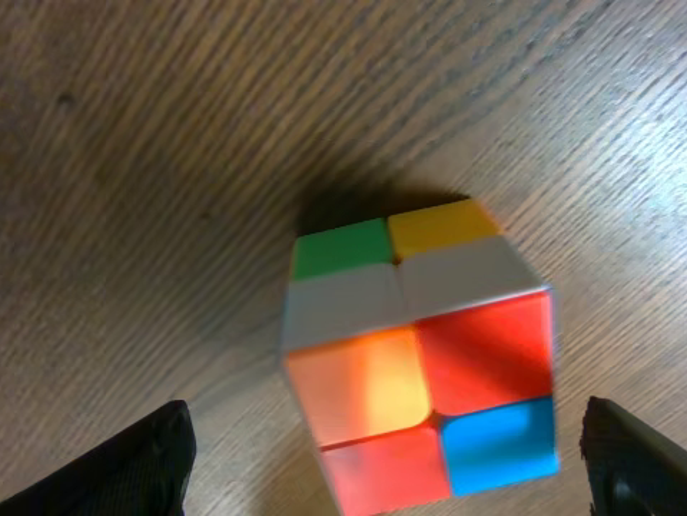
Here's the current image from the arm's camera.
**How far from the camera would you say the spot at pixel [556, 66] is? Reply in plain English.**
10.8 cm from the camera.

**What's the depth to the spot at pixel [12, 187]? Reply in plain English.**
It's roughly 12.0 cm from the lens.

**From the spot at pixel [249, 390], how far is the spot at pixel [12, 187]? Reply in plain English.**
Around 8.5 cm.

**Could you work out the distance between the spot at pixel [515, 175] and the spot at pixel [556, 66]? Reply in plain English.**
Looks like 2.8 cm.

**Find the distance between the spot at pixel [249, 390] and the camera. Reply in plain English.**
Depth: 15.1 cm.

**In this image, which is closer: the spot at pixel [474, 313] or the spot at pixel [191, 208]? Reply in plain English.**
The spot at pixel [474, 313].

